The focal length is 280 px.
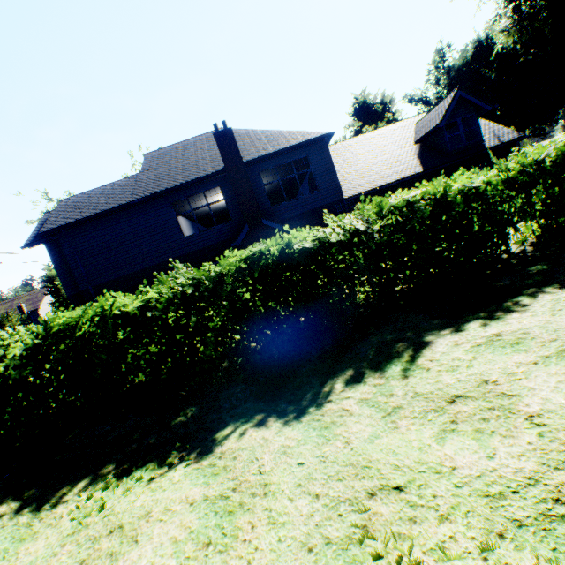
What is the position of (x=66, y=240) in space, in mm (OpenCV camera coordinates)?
(-11455, -2225, 14992)

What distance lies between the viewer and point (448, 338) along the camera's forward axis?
4152 mm

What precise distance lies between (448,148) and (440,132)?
3.24 feet

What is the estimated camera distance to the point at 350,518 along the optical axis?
2.37 meters

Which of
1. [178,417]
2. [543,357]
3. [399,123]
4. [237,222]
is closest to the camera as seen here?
[543,357]

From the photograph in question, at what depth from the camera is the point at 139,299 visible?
18.0 feet

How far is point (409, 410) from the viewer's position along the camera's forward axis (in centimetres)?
334

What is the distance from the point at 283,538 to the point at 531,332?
3693 millimetres

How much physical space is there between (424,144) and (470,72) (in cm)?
4822

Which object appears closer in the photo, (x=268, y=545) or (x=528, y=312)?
(x=268, y=545)

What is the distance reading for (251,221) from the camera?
14820mm

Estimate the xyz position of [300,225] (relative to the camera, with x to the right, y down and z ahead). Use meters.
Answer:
(1.00, -3.14, 15.57)

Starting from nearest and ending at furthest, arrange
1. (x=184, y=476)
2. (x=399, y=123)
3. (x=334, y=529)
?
(x=334, y=529)
(x=184, y=476)
(x=399, y=123)

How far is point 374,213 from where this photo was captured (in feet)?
19.9

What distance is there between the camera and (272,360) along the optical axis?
5.99 metres

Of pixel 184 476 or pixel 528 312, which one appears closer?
pixel 184 476

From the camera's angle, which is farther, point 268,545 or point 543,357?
point 543,357

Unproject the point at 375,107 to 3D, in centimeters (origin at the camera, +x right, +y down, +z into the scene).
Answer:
(1630, -3067, 4944)

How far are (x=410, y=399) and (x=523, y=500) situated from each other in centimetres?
147

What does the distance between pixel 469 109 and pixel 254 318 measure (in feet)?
58.8

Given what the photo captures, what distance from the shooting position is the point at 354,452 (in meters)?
3.04

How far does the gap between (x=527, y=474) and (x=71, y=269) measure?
19.3 metres

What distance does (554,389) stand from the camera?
105 inches
